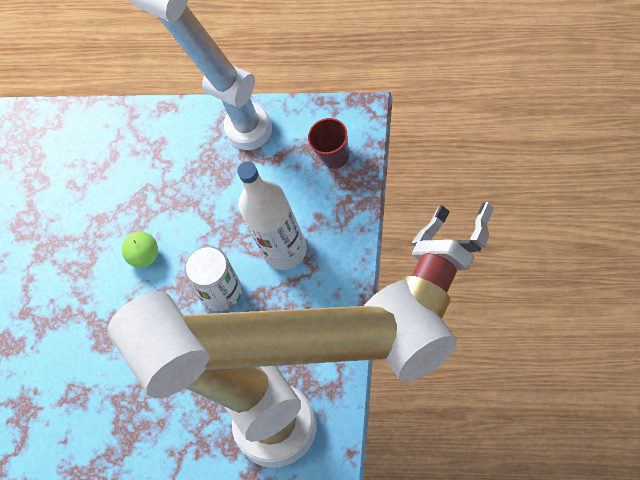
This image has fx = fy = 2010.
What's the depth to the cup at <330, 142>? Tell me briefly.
Roughly 342 cm from the viewpoint.
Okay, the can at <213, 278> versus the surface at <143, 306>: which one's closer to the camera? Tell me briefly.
Closer: the surface at <143, 306>
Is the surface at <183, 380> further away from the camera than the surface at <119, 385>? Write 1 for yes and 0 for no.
0
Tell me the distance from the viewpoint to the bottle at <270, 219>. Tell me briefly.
Close to 318 cm.
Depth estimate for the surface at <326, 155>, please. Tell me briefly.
335 cm or so.
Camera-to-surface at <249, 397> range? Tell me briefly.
Its depth is about 300 cm.
